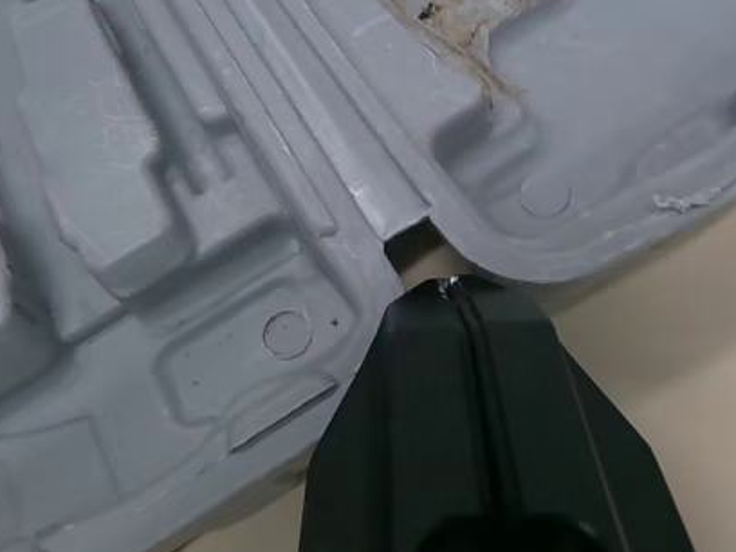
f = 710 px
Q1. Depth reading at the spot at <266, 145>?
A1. 0.111 metres

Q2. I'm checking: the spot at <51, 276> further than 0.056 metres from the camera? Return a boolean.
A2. True

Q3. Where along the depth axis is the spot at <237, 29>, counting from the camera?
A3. 0.118 metres

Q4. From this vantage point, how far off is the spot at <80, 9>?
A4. 0.131 metres

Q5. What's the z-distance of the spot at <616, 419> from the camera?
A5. 0.068 metres

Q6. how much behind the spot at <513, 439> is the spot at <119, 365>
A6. 0.053 metres

